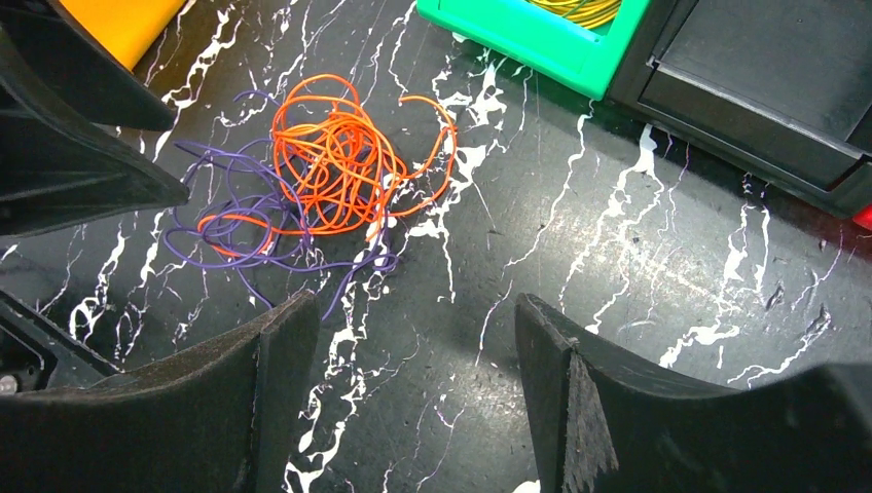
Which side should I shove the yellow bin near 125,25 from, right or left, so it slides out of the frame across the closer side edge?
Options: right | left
right
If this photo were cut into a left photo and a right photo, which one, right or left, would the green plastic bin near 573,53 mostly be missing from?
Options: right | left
left
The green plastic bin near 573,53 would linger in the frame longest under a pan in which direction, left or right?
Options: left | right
right
